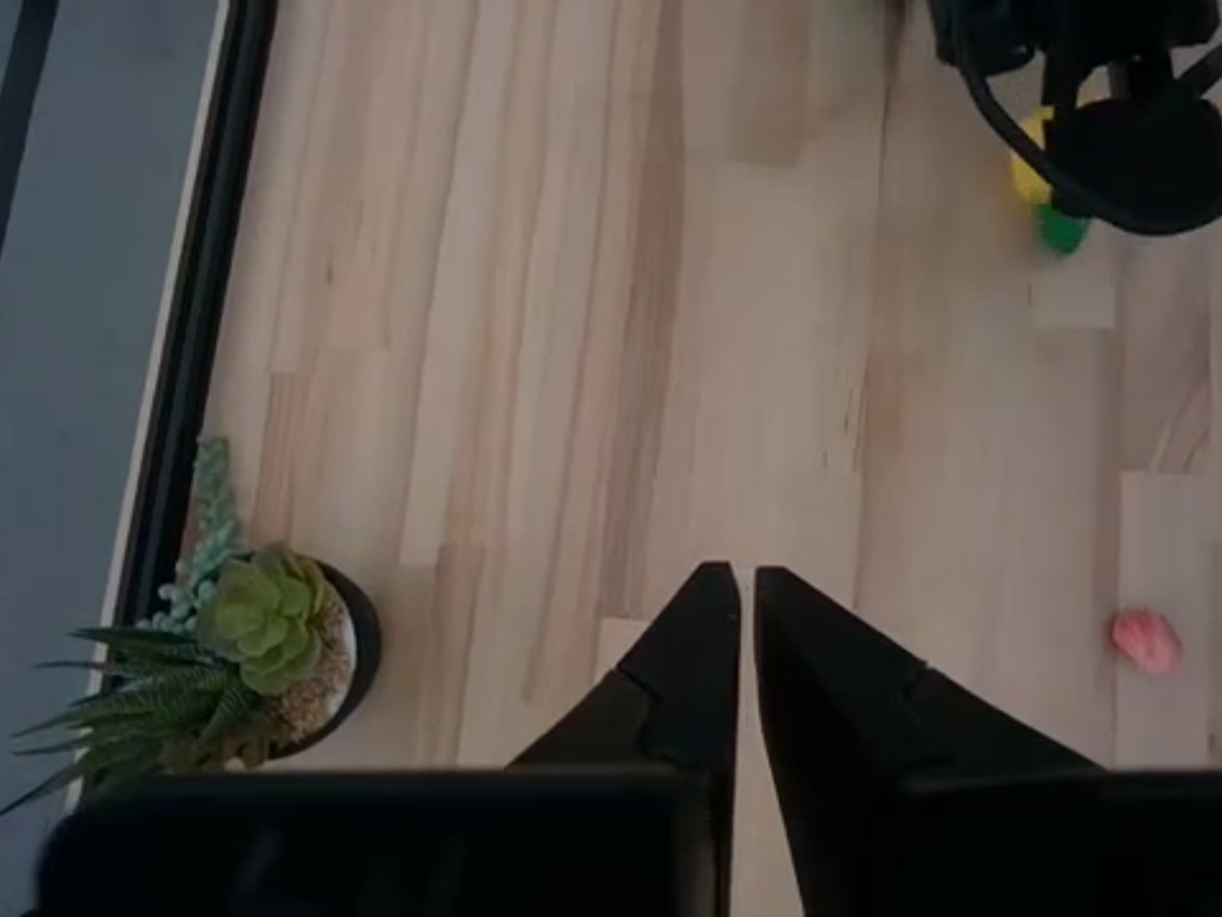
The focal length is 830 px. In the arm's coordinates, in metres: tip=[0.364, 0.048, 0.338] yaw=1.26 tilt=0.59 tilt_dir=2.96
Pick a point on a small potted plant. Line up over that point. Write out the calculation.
Small potted plant: pixel (243, 673)
Going straight down, the gripper lands at: (748, 648)
Offset right in the image ≈ -0.238 m
Offset up in the image ≈ -0.012 m
Image right, in the arm's axes = (cos(yaw), sin(yaw)) = (cos(1.26), sin(1.26)) = (0.306, 0.952)
Image up, in the arm's axes = (-sin(yaw), cos(yaw)) = (-0.952, 0.306)
Move = offset right · image right + offset up · image up = -0.238 · (0.306, 0.952) + (-0.012) · (-0.952, 0.306) = (-0.061, -0.230) m
New position = tip + move = (0.364, 0.048) + (-0.061, -0.230) = (0.303, -0.182) m
Distance to move = √((-0.061)² + (-0.230)²) = 0.238 m
Lined up already (within 0.02 m)? 0.238 ≥ 0.02, so no
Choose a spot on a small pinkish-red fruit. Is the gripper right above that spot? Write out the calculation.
Small pinkish-red fruit: pixel (1141, 632)
Going straight down, the gripper lands at: (748, 648)
Offset right in the image ≈ 0.200 m
Offset up in the image ≈ 0.006 m
Image right, in the arm's axes = (cos(yaw), sin(yaw)) = (cos(1.26), sin(1.26)) = (0.306, 0.952)
Image up, in the arm's axes = (-sin(yaw), cos(yaw)) = (-0.952, 0.306)
Move = offset right · image right + offset up · image up = 0.200 · (0.306, 0.952) + 0.006 · (-0.952, 0.306) = (0.055, 0.192) m
New position = tip + move = (0.364, 0.048) + (0.055, 0.192) = (0.419, 0.240) m
Distance to move = √(0.055² + 0.192²) = 0.200 m
Lined up (within 0.02 m)? 0.200 ≥ 0.02, so no
